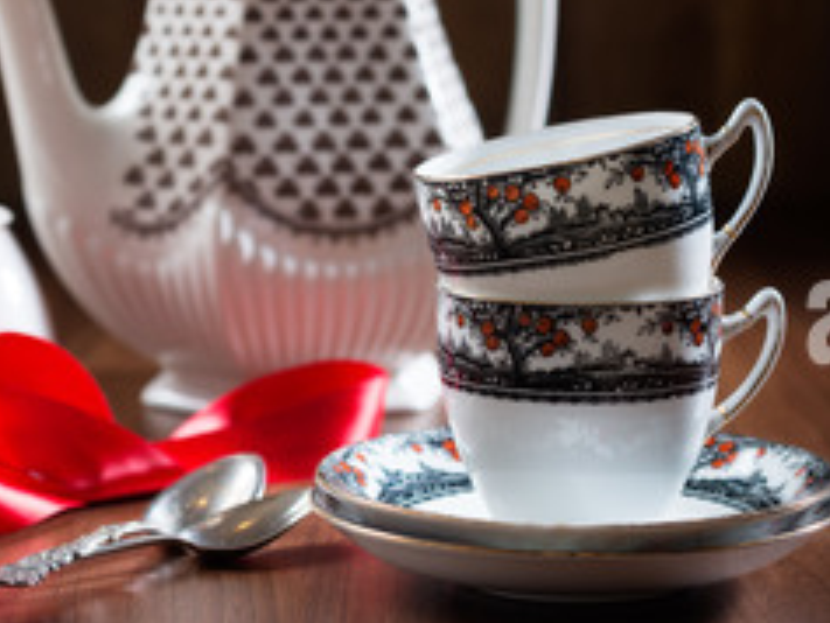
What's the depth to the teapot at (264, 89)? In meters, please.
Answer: Roughly 1.128 meters.
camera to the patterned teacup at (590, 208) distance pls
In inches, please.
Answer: It's about 34.4 inches away.
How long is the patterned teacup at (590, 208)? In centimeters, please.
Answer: Estimated 8.9 centimeters.
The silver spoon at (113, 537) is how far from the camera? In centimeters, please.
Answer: About 93.0 centimeters.
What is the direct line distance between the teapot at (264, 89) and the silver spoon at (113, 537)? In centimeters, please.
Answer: Roughly 23.1 centimeters.
